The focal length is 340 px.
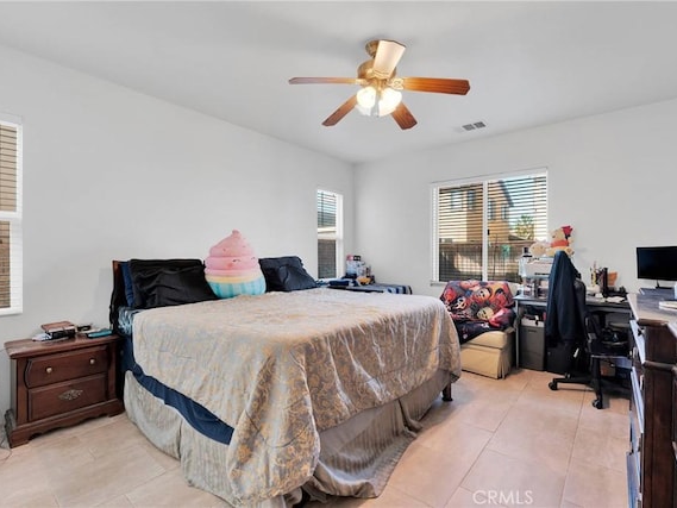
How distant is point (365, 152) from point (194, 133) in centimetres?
236

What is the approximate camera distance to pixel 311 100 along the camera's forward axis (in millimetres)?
3246

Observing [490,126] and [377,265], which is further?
[377,265]

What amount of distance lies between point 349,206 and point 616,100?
11.7 ft

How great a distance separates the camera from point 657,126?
124 inches

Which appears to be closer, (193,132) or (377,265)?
(193,132)

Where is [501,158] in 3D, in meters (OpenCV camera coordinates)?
(2.04, -1.19, 4.12)

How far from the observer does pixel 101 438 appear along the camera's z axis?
234 centimetres

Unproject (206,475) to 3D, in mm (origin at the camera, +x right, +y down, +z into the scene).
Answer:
(-675, 1140, 1782)

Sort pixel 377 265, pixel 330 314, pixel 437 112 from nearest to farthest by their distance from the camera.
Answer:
pixel 330 314, pixel 437 112, pixel 377 265

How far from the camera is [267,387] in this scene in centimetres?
148

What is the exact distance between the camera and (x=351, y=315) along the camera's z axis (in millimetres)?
2094

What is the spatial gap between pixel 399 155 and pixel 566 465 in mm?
4193

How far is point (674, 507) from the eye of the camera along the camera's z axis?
1051 mm

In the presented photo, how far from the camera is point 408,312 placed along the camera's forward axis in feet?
7.68

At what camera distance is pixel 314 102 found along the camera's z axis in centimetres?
329

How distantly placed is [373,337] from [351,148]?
3.40 metres

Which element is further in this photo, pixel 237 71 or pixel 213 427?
pixel 237 71

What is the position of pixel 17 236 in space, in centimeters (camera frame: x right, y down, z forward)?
(-238, -13, 265)

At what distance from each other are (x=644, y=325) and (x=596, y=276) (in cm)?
278

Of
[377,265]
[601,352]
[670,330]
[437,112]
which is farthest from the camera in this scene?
[377,265]

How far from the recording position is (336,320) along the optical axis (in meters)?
1.95

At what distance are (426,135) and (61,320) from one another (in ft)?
13.4
